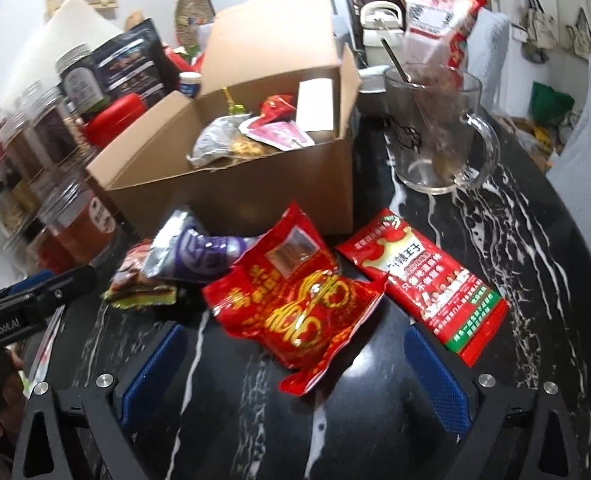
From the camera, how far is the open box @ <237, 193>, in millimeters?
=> 191
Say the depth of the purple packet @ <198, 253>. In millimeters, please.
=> 172
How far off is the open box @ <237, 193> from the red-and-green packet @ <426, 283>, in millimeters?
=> 149
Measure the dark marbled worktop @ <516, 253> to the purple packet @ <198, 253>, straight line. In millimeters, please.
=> 249
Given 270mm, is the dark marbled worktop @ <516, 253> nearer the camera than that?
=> Yes
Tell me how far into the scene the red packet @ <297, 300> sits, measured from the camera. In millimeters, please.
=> 154
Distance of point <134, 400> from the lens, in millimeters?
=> 59
